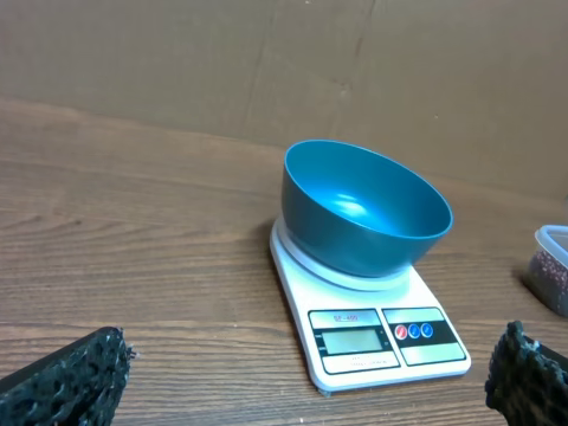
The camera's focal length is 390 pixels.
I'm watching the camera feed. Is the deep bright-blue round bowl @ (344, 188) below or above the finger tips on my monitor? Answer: In the picture, the deep bright-blue round bowl @ (344, 188) is above the finger tips.
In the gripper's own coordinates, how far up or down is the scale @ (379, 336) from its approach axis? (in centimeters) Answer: For the arm to point straight at the scale @ (379, 336), its up/down shift in gripper coordinates is 15.9 centimeters down.
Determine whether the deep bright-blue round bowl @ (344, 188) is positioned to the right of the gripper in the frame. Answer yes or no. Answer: yes
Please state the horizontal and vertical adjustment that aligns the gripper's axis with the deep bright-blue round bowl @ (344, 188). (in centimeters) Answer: The gripper should go 3.2 centimeters right and 9.5 centimeters down.
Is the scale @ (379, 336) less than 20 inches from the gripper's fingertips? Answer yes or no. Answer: yes
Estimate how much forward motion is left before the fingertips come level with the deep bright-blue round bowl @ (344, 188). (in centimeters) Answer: Looks like 33.6 centimeters.
